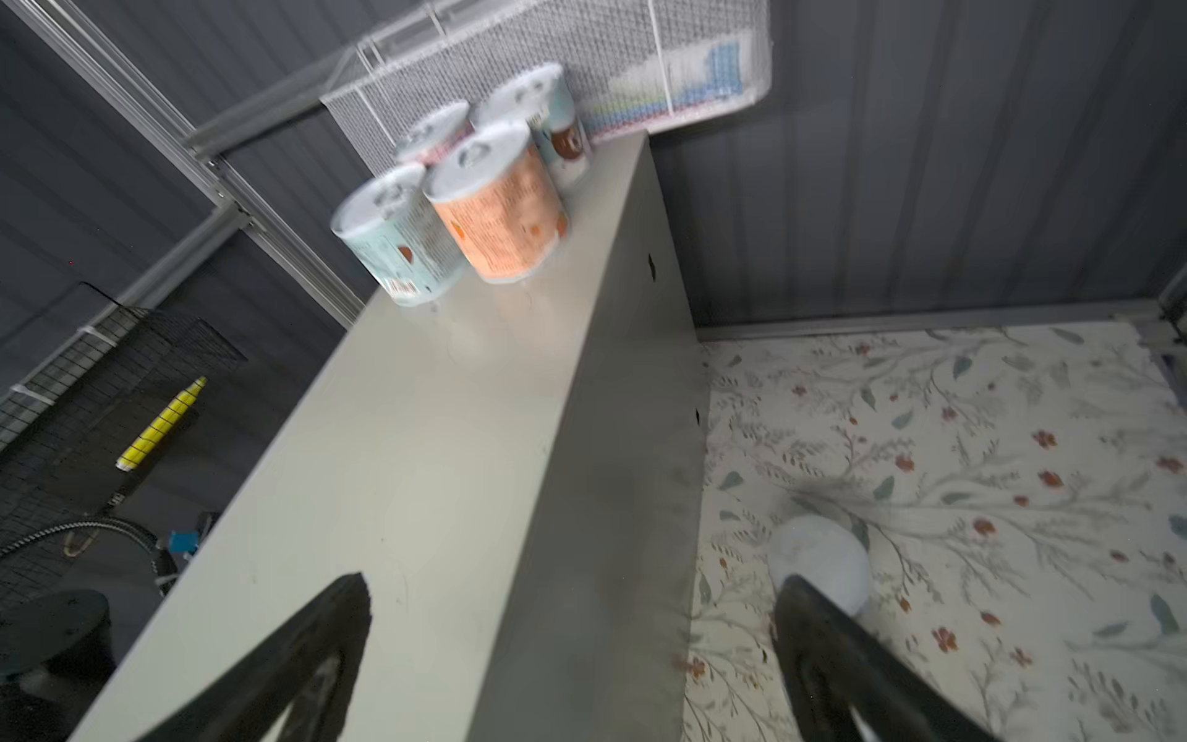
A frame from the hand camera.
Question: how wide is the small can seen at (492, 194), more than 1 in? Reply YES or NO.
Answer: YES

